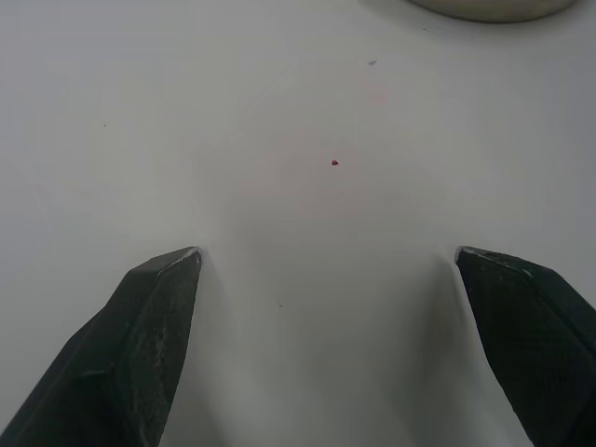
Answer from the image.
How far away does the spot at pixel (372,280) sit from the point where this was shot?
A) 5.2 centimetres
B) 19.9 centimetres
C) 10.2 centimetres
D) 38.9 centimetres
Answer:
C) 10.2 centimetres
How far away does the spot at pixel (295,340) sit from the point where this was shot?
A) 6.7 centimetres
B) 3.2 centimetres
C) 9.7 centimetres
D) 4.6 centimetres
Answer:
C) 9.7 centimetres
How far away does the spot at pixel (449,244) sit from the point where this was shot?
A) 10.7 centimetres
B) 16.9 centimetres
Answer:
A) 10.7 centimetres
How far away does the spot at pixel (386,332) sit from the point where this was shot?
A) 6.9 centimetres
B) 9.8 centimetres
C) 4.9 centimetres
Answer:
B) 9.8 centimetres
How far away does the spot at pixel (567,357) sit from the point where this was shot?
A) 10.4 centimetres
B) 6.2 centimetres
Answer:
B) 6.2 centimetres
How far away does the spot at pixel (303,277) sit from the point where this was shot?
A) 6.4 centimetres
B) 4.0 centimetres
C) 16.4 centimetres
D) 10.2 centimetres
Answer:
D) 10.2 centimetres
